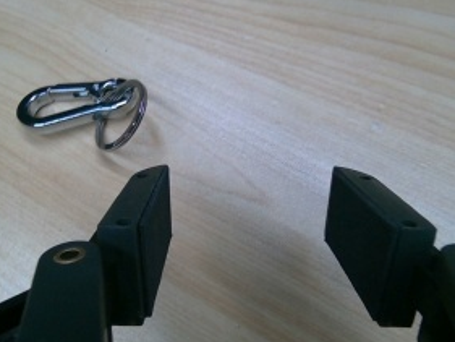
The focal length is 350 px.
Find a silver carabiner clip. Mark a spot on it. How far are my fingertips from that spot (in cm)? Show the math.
Where the fingertips would meet: pixel (249, 202), depth ≈ 11.2 cm
Silver carabiner clip: pixel (115, 96), depth ≈ 14.3 cm
Forward = object depth - fingertip depth = 14.3 - 11.2 = 3.1 cm
Right of the fingertips ≈ -5.2 cm
Down from the fingertips ≈ -4.1 cm
Distance = sqrt(forward^2 + right^2 + down^2) = sqrt(3.1^2 + (-5.2)^2 + (-4.1)^2) = 7.3 cm
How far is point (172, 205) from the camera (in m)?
0.13
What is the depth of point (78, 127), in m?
0.15
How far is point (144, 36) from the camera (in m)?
0.16
